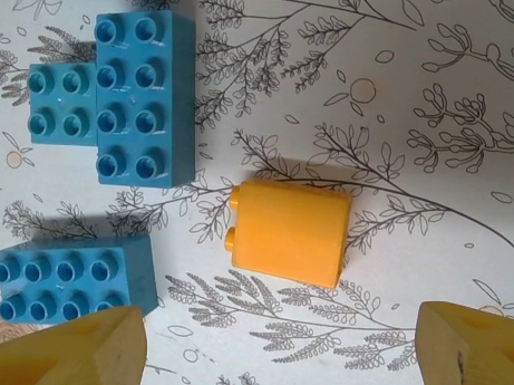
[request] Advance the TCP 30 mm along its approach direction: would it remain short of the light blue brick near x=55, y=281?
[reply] yes
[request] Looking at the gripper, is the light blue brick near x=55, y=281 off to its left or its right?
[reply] Left, that's it.
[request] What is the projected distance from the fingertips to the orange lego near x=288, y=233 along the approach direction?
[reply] Approx. 56 mm.
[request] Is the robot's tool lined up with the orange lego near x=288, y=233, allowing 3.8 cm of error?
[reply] yes
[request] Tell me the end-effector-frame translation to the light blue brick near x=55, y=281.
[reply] Shift 89 mm to the left, 47 mm down and 68 mm forward.
